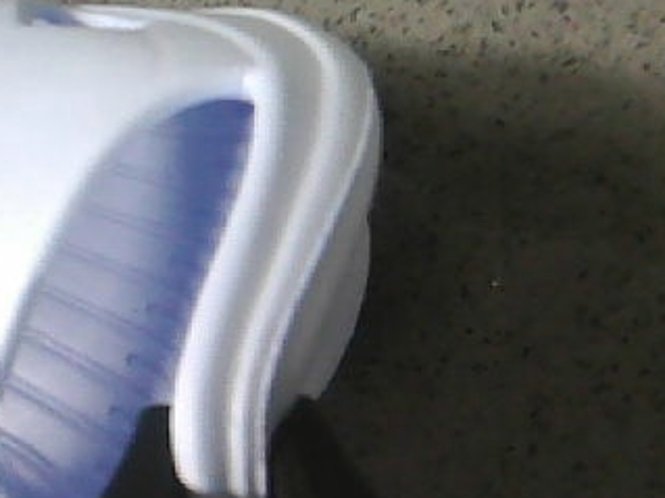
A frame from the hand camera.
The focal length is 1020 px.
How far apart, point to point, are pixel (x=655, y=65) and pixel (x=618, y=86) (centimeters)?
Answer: 0.8cm
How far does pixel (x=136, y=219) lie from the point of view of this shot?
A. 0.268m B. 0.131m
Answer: B.
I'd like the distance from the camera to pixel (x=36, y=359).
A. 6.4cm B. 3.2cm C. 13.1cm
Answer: C.
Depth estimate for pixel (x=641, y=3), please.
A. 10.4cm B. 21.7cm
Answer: B.
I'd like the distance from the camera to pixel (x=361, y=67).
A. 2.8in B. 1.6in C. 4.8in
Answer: C.
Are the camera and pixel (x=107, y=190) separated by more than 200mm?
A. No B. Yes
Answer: A.
